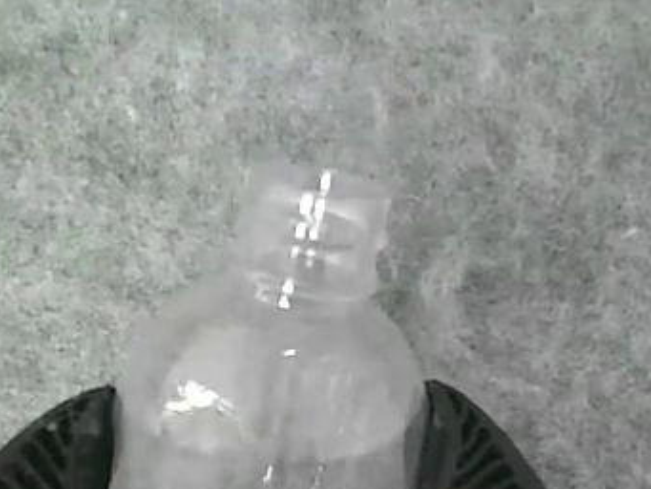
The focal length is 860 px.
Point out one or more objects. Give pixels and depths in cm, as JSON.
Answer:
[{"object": "open-necked bottle", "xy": [283, 314], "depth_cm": 14.4}]

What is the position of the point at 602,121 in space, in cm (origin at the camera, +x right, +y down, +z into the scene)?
(5.0, -2.2, 16.4)

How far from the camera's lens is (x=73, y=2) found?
0.154 metres

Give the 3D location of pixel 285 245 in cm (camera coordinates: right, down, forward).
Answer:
(-0.7, 0.0, 14.7)

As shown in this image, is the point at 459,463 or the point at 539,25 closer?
the point at 459,463

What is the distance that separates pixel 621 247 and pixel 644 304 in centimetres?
1.1

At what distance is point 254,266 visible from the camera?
14.7cm

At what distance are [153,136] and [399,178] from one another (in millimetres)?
46

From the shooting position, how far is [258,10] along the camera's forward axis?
15.8 cm

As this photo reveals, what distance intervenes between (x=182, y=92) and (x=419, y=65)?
4.3cm

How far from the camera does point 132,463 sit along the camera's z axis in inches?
5.14

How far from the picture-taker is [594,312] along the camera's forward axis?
16.3 centimetres

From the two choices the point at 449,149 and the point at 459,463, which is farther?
the point at 449,149

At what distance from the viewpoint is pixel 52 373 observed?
152 mm

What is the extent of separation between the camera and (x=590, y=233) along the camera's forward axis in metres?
0.164

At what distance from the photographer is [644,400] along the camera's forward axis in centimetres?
16.4

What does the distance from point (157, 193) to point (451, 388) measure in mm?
62
